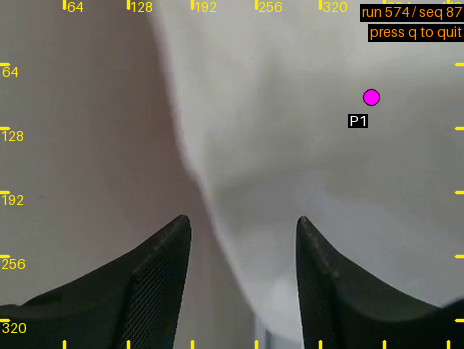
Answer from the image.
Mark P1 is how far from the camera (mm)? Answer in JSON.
{"result_mm": 150}
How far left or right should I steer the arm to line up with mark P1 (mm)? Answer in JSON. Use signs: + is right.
{"right_mm": 48}
